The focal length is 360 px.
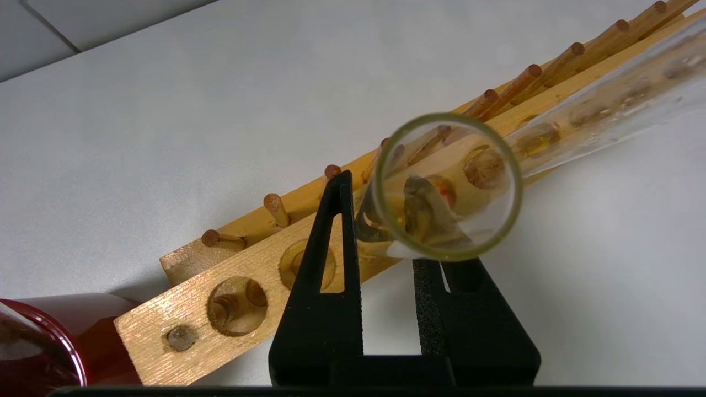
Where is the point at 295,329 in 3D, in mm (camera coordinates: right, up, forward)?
(-11, -28, 75)

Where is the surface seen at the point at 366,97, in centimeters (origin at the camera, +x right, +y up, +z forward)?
(1.2, 7.0, 25.3)

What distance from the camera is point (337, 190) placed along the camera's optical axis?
0.397ft

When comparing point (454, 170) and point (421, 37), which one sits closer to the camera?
point (454, 170)

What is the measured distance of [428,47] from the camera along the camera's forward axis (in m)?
0.267

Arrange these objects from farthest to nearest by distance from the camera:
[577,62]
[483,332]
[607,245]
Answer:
[607,245], [577,62], [483,332]

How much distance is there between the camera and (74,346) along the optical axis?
127 millimetres

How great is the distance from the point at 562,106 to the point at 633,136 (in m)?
0.151

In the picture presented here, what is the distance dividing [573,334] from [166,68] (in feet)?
1.073

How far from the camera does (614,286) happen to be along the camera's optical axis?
0.240 meters

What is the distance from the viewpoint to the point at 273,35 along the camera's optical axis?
25.8 cm

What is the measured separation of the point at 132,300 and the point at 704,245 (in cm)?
38.5

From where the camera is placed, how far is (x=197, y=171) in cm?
23.2

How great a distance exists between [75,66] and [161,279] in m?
0.158

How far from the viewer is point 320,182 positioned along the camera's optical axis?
21.7 cm

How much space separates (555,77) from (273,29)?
0.619 feet

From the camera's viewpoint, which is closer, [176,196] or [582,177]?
[176,196]

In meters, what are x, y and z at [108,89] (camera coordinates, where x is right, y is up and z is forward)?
(-0.163, 0.072, 0.239)

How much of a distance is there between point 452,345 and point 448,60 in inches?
9.51

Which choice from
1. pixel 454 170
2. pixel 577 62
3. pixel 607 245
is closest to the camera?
pixel 454 170

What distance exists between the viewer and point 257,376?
209 millimetres

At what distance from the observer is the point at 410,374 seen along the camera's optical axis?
0.062m

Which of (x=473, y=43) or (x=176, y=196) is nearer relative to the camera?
(x=176, y=196)
